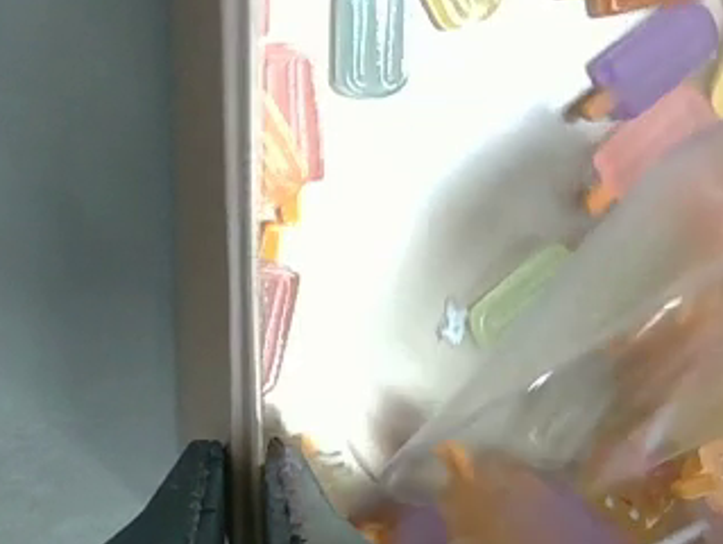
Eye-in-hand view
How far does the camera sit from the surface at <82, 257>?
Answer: Approx. 0.170 meters.
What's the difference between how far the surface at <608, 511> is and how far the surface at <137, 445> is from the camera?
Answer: Approx. 0.032 meters.
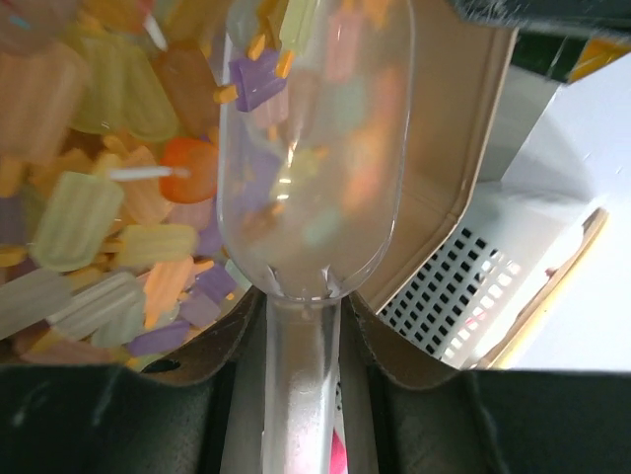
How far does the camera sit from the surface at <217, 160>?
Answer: Approx. 0.124 meters.
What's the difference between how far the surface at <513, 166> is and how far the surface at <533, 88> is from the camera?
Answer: Approx. 0.104 meters.
